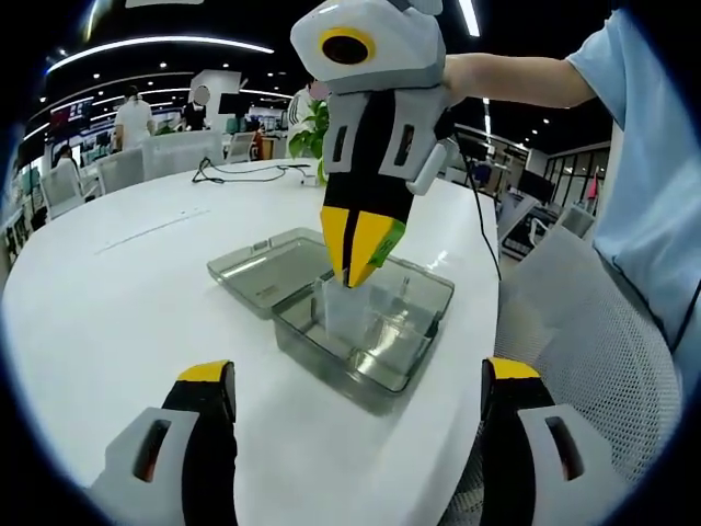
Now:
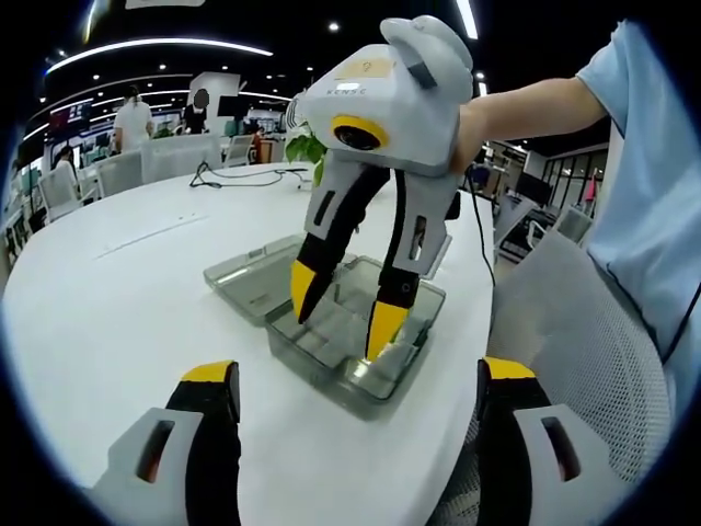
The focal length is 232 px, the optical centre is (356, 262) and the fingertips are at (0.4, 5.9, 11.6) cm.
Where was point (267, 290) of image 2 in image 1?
[274, 282]
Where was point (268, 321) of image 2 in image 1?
[276, 312]
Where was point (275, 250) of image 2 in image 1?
[280, 243]
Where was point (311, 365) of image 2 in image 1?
[321, 357]
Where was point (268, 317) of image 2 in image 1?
[276, 308]
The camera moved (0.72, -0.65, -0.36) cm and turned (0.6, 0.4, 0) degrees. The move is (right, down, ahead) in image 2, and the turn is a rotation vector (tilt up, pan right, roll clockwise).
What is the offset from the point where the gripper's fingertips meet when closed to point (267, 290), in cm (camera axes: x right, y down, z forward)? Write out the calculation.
In image 1: (274, 282)
Lens distortion: small
With the camera's turn undone = (274, 282) rotated by (-0.6, -0.4, 0) degrees = (272, 285)
Disparity in x = 272 - 267 = 5 px, too small to triangulate
Depth by eye: about 23.0 cm
Right of the camera: about -9.3 cm
Down from the camera: about 3.0 cm
Offset = (right, down, depth) - fingertips = (-9.3, 3.0, 23.0) - (0.4, 5.9, 11.6) = (-9.7, -2.9, 11.4) cm
Between the fingers? no
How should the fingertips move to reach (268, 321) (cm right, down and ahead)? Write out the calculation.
In image 1: (276, 312)
Lens distortion: small
With the camera's turn undone = (276, 312) rotated by (-0.6, -0.4, 0) degrees = (274, 315)
Disparity in x = 274 - 268 = 6 px, too small to triangulate
Depth by eye: about 17.9 cm
Right of the camera: about -7.3 cm
Down from the camera: about 5.0 cm
Offset = (right, down, depth) - fingertips = (-7.3, 5.0, 17.9) - (0.4, 5.9, 11.6) = (-7.7, -0.9, 6.3) cm
Between the fingers? no
